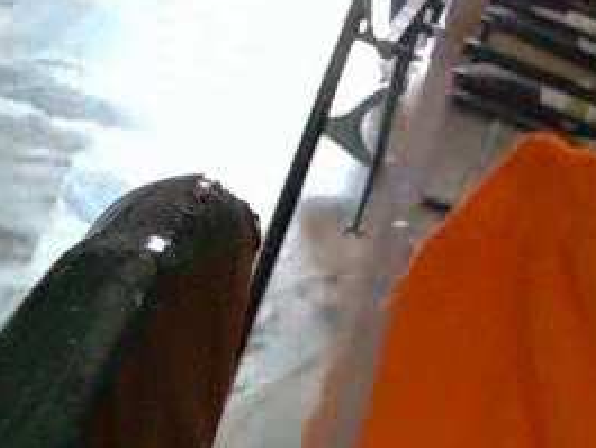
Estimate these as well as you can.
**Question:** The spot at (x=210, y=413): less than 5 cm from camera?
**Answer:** No

